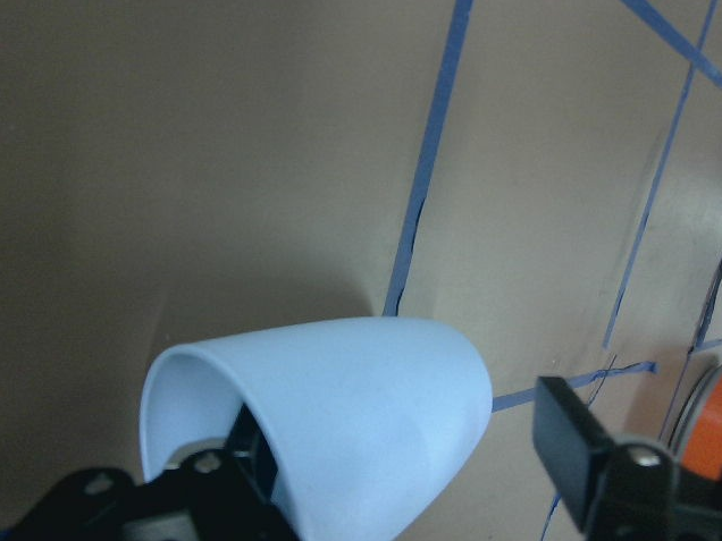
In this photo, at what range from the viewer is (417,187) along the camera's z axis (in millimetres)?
220

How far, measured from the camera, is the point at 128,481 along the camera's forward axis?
0.11m

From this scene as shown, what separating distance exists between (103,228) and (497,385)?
239 mm

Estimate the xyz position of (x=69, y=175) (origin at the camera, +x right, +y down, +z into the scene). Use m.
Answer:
(-0.075, -0.025, 0.138)

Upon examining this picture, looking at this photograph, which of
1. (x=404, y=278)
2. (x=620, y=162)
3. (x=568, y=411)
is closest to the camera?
(x=568, y=411)

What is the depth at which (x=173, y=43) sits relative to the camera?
14.4 centimetres

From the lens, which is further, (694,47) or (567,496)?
(694,47)

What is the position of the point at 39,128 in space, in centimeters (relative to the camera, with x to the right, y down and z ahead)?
(-7.9, -3.5, 13.0)

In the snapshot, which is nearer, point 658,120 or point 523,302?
point 523,302

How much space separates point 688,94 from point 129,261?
0.39m

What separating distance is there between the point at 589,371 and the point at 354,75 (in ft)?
1.02

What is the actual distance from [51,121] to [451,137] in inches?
5.88

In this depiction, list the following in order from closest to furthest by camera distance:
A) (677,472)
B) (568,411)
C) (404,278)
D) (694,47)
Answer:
(677,472) → (568,411) → (404,278) → (694,47)

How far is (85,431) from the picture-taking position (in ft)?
0.53

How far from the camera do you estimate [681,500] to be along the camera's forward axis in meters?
0.09

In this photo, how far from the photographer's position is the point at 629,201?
1.169 feet

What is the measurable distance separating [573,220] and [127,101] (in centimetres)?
25.7

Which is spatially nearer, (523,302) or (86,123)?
(86,123)

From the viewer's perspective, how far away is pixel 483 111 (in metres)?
0.23

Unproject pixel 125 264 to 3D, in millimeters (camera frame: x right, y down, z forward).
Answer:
(-68, -2, 154)

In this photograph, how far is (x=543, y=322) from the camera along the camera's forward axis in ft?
1.07

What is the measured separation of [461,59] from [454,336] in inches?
4.43

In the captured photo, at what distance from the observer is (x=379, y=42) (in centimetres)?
18.7
